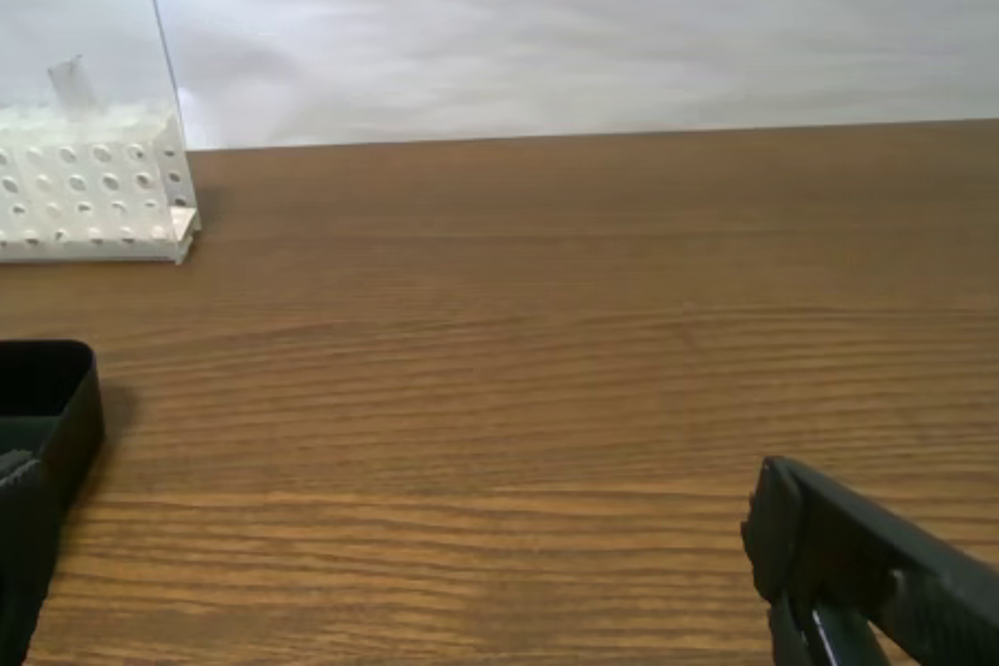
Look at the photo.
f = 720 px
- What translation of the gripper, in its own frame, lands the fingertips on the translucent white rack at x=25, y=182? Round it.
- left by 0.25 metres, then down by 0.09 metres, then forward by 0.35 metres
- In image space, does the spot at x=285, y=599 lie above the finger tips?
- no
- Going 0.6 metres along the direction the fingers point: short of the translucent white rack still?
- no
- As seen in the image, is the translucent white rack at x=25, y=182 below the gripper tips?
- no
